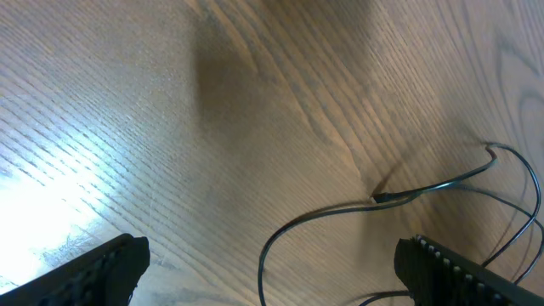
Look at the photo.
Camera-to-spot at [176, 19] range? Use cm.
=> 21.2
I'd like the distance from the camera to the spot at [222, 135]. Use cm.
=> 24.3
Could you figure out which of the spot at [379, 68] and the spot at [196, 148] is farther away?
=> spot at [379, 68]
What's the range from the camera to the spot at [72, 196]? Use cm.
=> 21.2
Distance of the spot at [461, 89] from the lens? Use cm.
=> 33.3
